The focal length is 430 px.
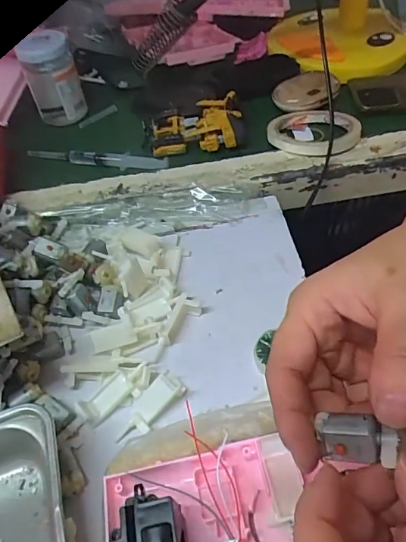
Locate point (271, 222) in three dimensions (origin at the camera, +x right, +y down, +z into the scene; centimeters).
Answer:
(6.6, -4.6, 41.5)

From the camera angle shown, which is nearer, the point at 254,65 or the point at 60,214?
the point at 60,214

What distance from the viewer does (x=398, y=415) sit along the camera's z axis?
0.175m

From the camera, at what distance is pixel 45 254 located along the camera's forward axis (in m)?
0.377

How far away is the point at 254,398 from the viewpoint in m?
0.307

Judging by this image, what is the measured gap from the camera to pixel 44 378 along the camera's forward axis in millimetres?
332

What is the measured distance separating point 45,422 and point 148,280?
0.508ft

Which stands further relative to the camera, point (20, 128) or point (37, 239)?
point (20, 128)

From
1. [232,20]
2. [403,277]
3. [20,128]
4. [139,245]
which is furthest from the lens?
[232,20]

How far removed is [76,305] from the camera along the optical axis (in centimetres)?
35.4

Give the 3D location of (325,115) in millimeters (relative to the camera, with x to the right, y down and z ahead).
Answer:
(142, -180, 502)

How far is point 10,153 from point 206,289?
0.299 meters

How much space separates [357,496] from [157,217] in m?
0.315

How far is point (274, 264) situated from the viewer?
384 millimetres

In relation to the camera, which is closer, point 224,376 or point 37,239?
point 224,376

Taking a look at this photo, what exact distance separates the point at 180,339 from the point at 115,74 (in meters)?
0.452

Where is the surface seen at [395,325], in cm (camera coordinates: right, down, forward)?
(8.2, 2.3, 18.4)

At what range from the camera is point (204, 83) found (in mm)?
559

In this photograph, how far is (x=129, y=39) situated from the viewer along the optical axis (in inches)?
25.69

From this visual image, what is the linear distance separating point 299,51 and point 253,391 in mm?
475

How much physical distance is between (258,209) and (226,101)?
15.0 centimetres

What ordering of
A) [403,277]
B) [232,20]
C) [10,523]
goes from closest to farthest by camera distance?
[403,277]
[10,523]
[232,20]

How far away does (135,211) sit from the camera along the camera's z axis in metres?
0.431
